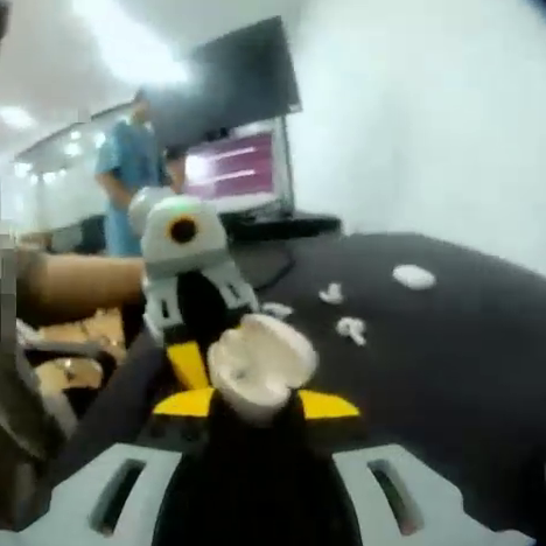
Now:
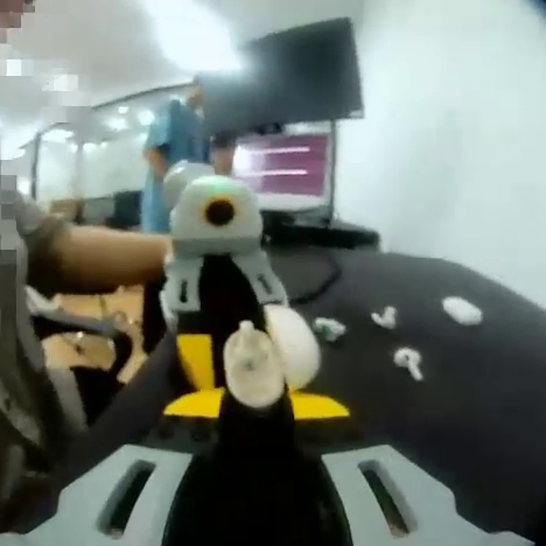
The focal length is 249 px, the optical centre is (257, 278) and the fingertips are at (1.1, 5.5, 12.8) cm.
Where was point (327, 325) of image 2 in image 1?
[273, 309]
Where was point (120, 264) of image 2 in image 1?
[97, 290]
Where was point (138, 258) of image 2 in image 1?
[113, 282]
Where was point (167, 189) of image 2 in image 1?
[133, 216]
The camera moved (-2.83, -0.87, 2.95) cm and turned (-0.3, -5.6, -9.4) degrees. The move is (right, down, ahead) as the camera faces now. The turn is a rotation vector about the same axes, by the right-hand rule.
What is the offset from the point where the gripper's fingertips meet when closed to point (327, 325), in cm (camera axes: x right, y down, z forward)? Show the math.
In image 1: (273, 309)
Lens distortion: too large to triangulate
Depth by eye ≈ 21.4 cm
Right of the camera ≈ 6.3 cm
Down from the camera ≈ 4.2 cm
From the fingertips = (right, down, depth) - fingertips = (6.3, 4.2, 21.4) - (1.1, 5.5, 12.8) = (5.2, -1.3, 8.6) cm
Between the fingers? no
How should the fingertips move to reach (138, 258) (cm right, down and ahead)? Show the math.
In image 1: (113, 282)
Lens distortion: too large to triangulate
Depth by eye ≈ 28.0 cm
Right of the camera ≈ -14.6 cm
Down from the camera ≈ -2.4 cm
From the fingertips = (right, down, depth) - fingertips = (-14.6, -2.4, 28.0) - (1.1, 5.5, 12.8) = (-15.7, -7.9, 15.2) cm
Between the fingers? no
